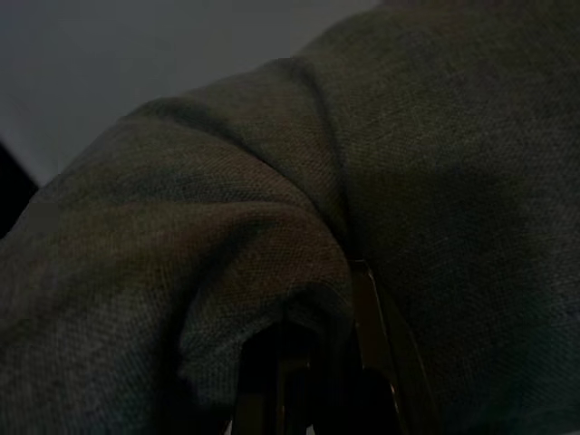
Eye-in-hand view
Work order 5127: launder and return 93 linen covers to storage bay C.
Let me know the depth of the spot @ [272, 227]. (in mm) Number only. 73
Pixel [466, 24] is how far from pixel [187, 198] in mm? Number only. 81
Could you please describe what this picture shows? The picture is a dark close-up of coarse, greyish-brown woven fabric with deep folds, with a pale surface behind it at the upper left and a dark, narrow object partly visible at the bottom.
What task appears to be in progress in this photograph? Possibly handling fabric
Not the pixel distance, the real one: how far is the spot @ [272, 227] from pixel [486, 256] in mm? Number only. 47
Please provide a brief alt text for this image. Dim close-up of folded woven fabric
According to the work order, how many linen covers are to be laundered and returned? The work order specifies 93 linen covers.
